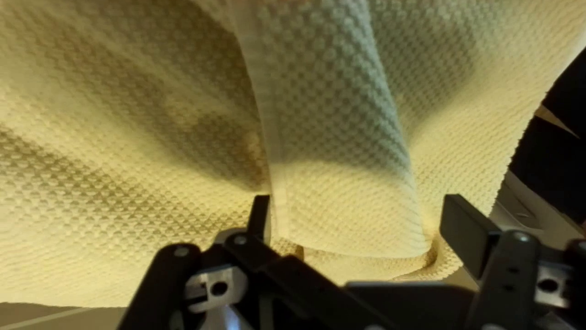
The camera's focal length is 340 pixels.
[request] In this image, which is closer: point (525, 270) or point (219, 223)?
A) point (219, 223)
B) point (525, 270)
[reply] B)
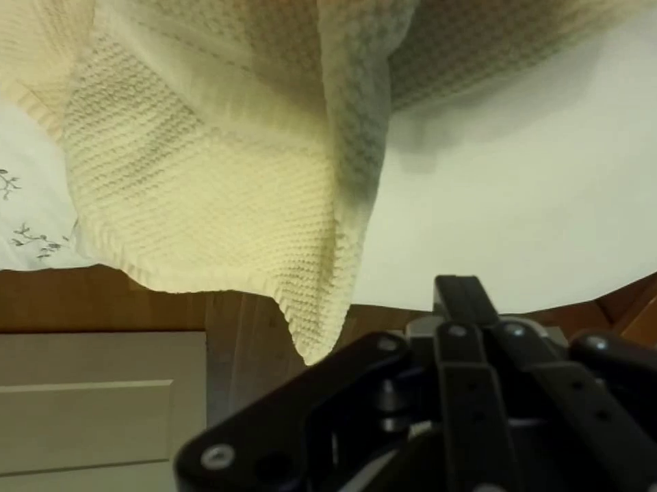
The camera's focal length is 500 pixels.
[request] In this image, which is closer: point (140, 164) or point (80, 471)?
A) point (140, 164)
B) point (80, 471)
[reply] A)
